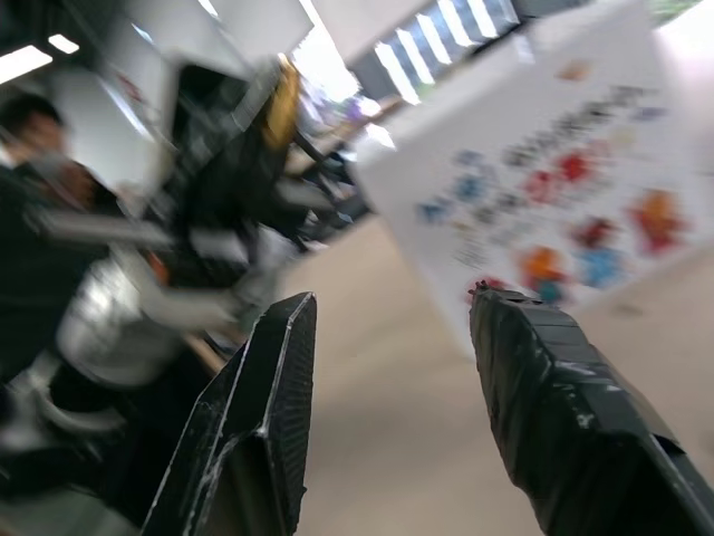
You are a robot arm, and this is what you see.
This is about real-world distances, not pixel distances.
Length of the straight line joining point (398, 227) and point (279, 225)? Tell me briefly.
Around 6.4 centimeters.
What distance is point (190, 449) from the camera at? Tell me briefly.
Looks like 6.1 centimeters.
How much greater is the camera distance to point (279, 225) than to point (521, 367)? Tell me briefly.
Roughly 11.9 centimeters farther from the camera.
What's farther from the viewpoint: point (578, 399) or point (398, 227)? Tell me briefly.
It's point (398, 227).
Which is nearest the camera out of point (254, 133) and point (404, 155)? Tell me briefly.
Point (254, 133).
Point (404, 155) is how far from point (190, 449)? Tell me briefly.
Roughly 17.5 centimeters in a straight line.
